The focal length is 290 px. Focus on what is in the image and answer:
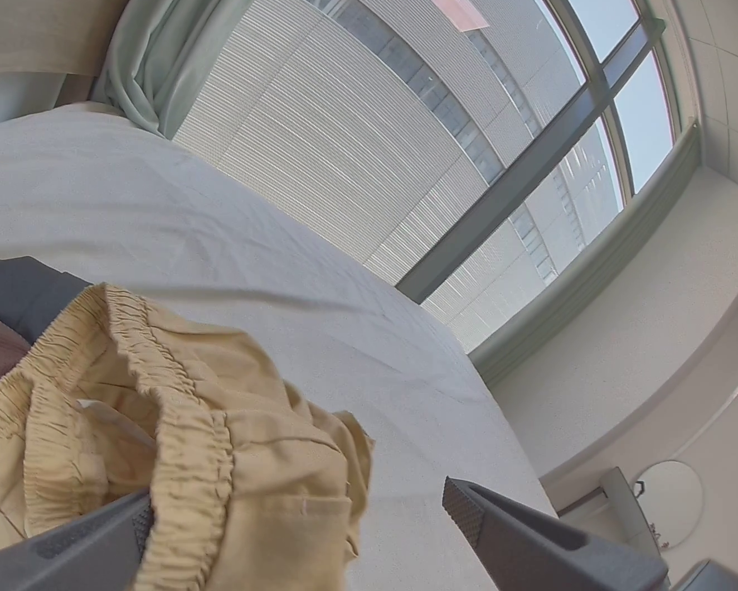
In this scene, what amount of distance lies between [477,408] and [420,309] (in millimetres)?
596

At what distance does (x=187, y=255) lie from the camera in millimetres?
376

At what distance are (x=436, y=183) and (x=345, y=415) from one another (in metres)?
1.344

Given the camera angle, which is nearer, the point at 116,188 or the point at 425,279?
the point at 116,188

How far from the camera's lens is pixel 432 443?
514 mm

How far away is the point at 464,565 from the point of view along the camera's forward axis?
32.0cm

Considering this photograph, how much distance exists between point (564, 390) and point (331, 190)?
1955mm

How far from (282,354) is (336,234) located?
1.049 metres

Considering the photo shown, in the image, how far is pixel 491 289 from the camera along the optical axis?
71.10 inches

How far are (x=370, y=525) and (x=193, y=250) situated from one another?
45.2 cm

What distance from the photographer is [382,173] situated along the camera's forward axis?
1288 mm

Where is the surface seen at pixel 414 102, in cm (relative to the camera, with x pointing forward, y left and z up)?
(115.3, -22.2, 81.7)

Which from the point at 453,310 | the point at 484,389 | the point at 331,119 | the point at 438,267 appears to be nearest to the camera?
the point at 331,119

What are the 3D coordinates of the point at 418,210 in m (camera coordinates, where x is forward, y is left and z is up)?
(1.443, -0.248, 0.416)

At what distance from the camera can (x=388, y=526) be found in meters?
0.282

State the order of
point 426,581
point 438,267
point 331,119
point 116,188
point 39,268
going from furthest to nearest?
point 438,267, point 331,119, point 116,188, point 426,581, point 39,268

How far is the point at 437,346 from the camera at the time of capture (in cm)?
114.1

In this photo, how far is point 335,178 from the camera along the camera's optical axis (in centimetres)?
122.7

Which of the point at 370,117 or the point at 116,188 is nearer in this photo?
the point at 116,188

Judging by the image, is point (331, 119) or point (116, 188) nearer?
point (116, 188)

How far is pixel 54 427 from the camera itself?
7.7cm

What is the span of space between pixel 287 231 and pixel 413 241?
32.73 inches

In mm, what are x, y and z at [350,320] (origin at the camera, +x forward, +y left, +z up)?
(660, 41, -55)
